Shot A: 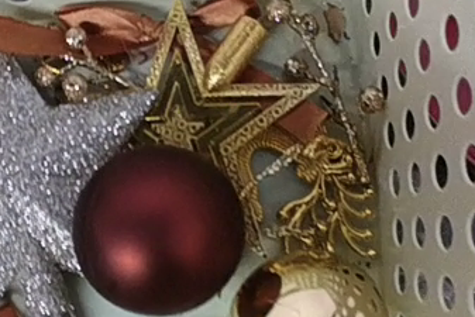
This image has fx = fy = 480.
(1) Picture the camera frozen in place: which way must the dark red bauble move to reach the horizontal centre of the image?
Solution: right
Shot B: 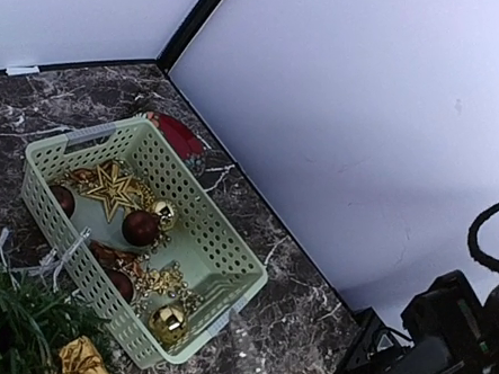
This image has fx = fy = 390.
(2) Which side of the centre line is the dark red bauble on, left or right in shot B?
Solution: left
